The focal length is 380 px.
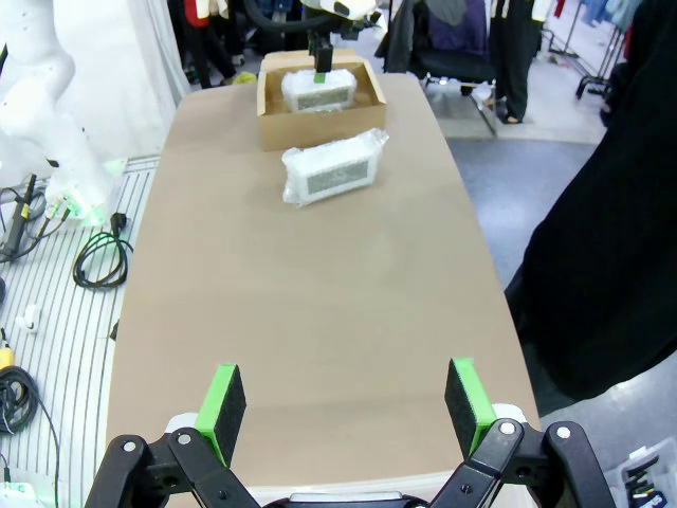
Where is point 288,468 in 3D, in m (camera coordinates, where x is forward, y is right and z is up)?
(0.422, -0.061, -0.252)

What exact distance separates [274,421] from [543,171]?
85.52 inches

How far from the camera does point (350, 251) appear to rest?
0.602 metres

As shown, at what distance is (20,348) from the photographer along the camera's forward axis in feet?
2.076

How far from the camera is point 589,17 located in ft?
7.028

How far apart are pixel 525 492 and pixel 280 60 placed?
93.9 cm

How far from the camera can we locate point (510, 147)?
2136 mm

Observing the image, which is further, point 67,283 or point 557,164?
point 557,164

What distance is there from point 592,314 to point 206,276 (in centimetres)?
59.5

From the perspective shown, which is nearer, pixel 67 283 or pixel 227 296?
pixel 227 296

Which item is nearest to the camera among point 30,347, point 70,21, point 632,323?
point 632,323

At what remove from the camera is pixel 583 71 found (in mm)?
2812

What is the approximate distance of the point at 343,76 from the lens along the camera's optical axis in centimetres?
74.9

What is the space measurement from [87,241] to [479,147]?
2061 mm

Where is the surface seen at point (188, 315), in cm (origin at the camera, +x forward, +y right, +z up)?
(54.1, -22.2, -8.1)

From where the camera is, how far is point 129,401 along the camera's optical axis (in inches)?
18.25

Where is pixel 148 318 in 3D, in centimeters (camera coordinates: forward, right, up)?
(53.8, -29.0, -8.6)

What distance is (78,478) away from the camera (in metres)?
0.501

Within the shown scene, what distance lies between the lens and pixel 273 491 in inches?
14.50

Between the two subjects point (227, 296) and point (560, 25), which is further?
point (560, 25)

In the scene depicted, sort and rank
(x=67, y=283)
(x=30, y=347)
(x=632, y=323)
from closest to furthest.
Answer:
(x=632, y=323), (x=30, y=347), (x=67, y=283)

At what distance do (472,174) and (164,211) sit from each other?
174.9cm

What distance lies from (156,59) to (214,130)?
1339mm
